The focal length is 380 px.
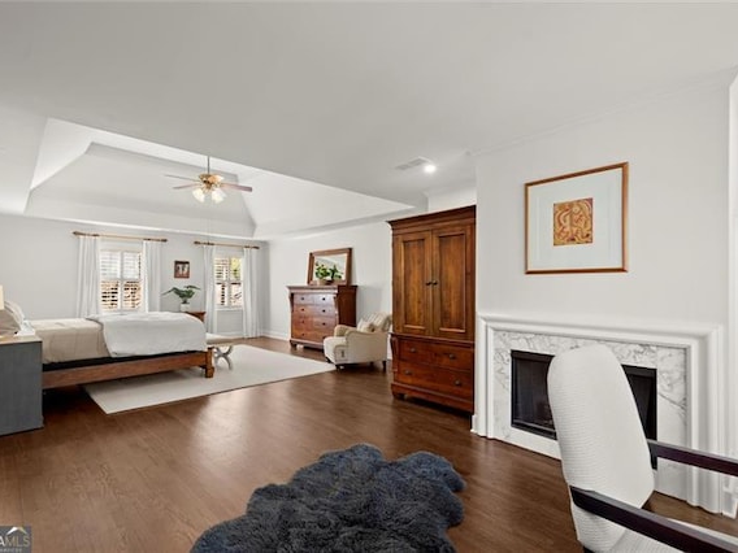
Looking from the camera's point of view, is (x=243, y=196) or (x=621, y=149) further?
(x=243, y=196)

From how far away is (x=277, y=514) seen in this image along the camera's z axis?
206 cm

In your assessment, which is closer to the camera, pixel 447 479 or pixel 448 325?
pixel 447 479

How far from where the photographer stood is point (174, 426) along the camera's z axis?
355 cm

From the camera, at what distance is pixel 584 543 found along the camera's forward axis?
47.7 inches

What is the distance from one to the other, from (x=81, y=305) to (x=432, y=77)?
325 inches

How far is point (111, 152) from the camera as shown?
6568 mm

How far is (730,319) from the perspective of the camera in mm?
2238

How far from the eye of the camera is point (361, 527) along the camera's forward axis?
196 cm

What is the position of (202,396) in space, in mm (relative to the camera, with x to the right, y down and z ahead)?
(-2005, 1441, 4528)

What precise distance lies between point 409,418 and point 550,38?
10.7 feet

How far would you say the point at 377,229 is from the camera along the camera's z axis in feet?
24.0

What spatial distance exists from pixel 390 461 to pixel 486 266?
1.85 metres

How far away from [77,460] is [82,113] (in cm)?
257

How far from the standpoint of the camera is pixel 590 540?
1193mm

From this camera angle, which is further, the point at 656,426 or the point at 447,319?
the point at 447,319

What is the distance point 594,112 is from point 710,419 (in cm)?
211

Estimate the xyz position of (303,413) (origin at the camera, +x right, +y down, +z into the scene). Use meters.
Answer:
(-0.69, 1.43, 3.94)

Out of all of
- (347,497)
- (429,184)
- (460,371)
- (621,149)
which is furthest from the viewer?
(429,184)

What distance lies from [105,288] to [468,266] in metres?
7.77

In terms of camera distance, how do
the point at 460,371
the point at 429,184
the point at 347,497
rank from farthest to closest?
the point at 429,184 > the point at 460,371 > the point at 347,497

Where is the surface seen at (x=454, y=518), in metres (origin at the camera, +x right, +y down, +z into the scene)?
(0.48, 1.36, 2.12)

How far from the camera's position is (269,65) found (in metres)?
2.15
